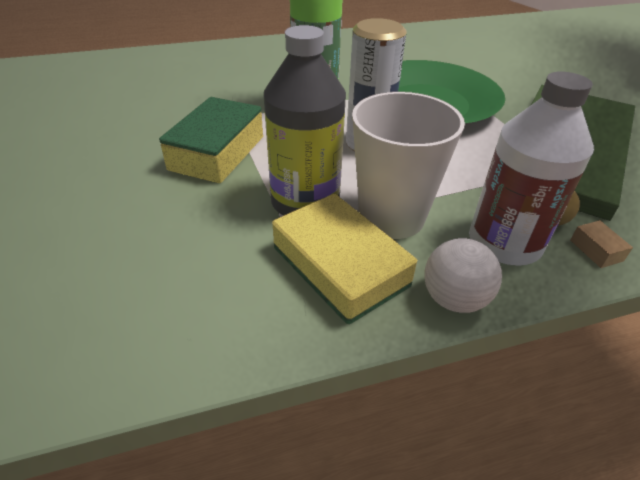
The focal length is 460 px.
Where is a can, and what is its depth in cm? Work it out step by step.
Position in the image: (374, 63)
Opposite edges: (349, 83), (398, 86)
Size in pixels = sqrt((398 - 349)**2 + (86 - 83)**2) = 49 px
Physical size ~ 5.1 cm
Depth = focal length * physical size / size in pixels = 460 * 5.1 / 49 = 47.9 cm
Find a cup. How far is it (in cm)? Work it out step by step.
Position in the image: (402, 168)
Opposite edges: (354, 144), (441, 179)
Size in pixels = sqrt((441 - 354)**2 + (179 - 144)**2) = 94 px
Physical size ~ 7.8 cm
Depth = focal length * physical size / size in pixels = 460 * 7.8 / 94 = 38.2 cm
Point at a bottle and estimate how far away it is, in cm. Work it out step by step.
Position in the image: (534, 172)
Opposite edges: (496, 147), (576, 186)
Size in pixels = sqrt((576 - 496)**2 + (186 - 147)**2) = 89 px
Physical size ~ 6.6 cm
Depth = focal length * physical size / size in pixels = 460 * 6.6 / 89 = 34.1 cm
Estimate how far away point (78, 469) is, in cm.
103.6
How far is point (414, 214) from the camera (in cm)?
40.2
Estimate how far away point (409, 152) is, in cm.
34.7
